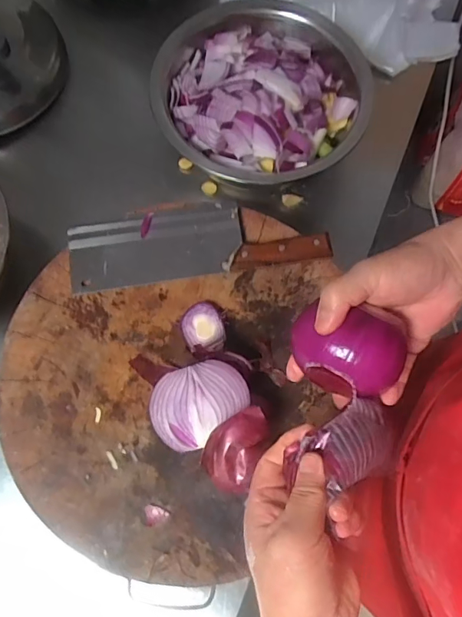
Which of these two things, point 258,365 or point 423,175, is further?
point 423,175

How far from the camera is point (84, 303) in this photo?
0.54 metres

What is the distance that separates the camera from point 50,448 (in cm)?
48.9

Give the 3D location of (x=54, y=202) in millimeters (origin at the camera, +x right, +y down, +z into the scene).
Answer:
(-276, -164, 735)

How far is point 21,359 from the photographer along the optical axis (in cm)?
52.3

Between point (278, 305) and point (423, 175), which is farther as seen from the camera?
point (423, 175)

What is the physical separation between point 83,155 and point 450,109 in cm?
81.5

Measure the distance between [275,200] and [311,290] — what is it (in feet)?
0.64

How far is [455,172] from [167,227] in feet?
2.30

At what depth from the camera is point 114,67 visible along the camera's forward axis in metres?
0.86

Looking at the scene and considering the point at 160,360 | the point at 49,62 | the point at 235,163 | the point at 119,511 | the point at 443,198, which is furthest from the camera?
the point at 443,198

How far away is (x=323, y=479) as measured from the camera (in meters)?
0.33

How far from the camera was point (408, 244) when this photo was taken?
37.2cm

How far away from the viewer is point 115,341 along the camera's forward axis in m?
0.53

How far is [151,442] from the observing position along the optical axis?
493 mm

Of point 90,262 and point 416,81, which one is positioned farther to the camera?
point 416,81

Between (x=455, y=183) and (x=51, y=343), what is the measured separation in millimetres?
861

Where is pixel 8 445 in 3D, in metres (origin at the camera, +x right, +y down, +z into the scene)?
(-0.240, 0.148, 0.493)

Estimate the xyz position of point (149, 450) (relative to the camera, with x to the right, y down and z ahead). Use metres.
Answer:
(-0.088, 0.154, 0.491)

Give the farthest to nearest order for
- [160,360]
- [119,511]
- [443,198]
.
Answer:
1. [443,198]
2. [160,360]
3. [119,511]

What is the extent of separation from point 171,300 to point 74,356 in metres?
0.13

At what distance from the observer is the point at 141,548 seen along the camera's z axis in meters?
0.46

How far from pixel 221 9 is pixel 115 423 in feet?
1.88
